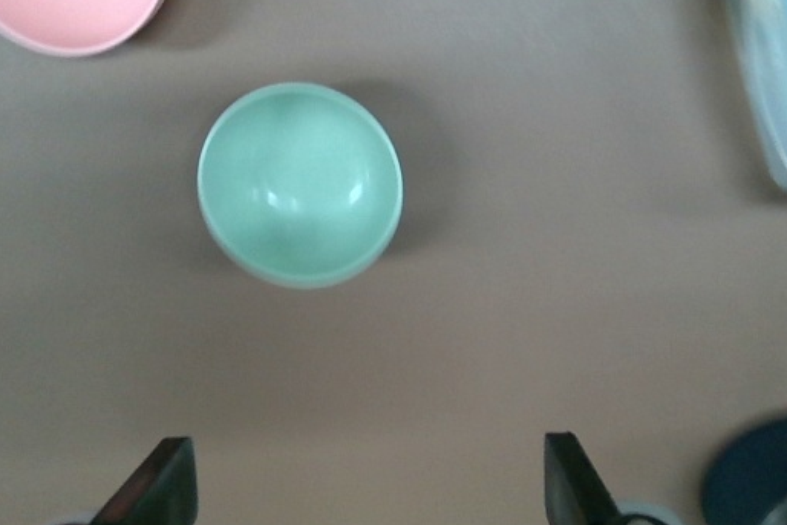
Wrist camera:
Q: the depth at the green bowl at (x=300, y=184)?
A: Seen from the camera, the green bowl at (x=300, y=184) lies at a depth of 434 mm.
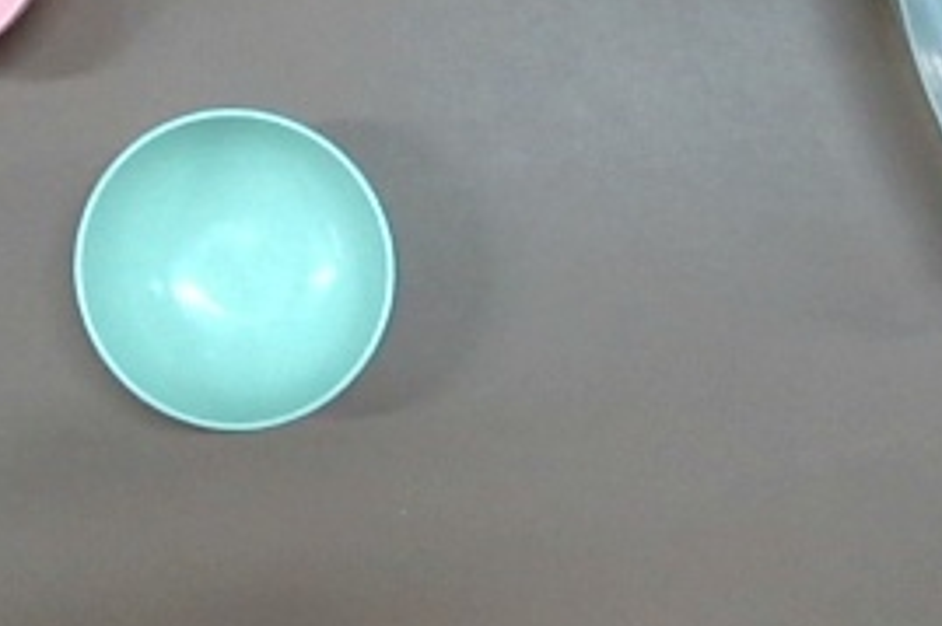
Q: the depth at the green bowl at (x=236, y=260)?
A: Seen from the camera, the green bowl at (x=236, y=260) lies at a depth of 618 mm.
